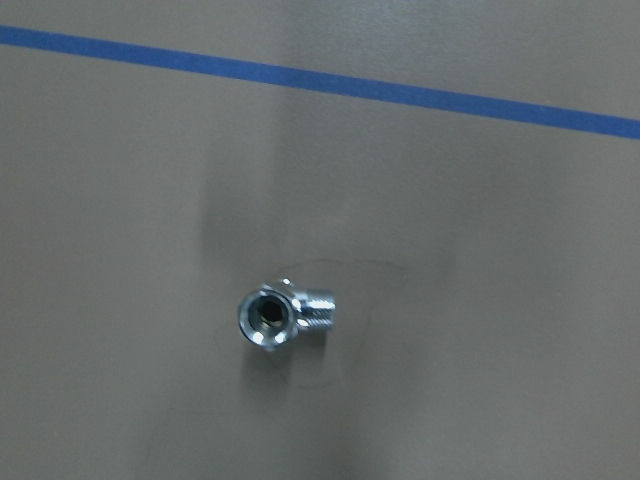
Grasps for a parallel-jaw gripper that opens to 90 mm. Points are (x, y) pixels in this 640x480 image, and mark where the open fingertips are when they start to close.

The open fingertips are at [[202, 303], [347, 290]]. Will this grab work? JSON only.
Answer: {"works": true}

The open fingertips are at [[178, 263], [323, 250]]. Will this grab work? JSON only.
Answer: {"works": false, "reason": "slips"}

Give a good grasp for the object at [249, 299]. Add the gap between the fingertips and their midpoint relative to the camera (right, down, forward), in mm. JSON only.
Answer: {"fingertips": [[237, 275], [316, 339]], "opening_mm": 49, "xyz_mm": [-21, 33, 222]}

